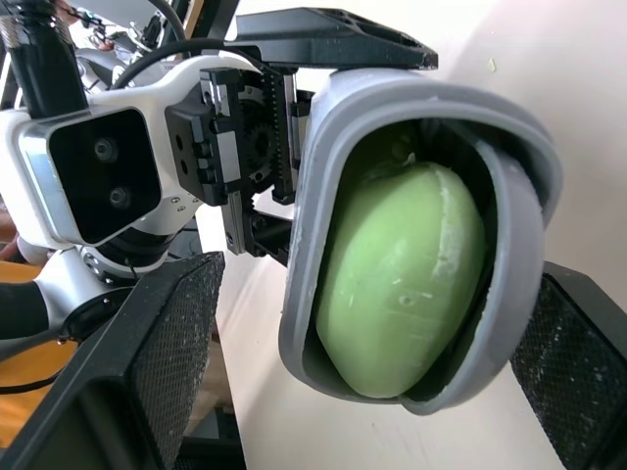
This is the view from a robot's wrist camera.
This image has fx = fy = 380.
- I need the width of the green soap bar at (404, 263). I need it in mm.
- 25 millimetres
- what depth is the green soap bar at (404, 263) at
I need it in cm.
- 5.8 centimetres
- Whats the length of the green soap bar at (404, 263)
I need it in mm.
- 42 millimetres
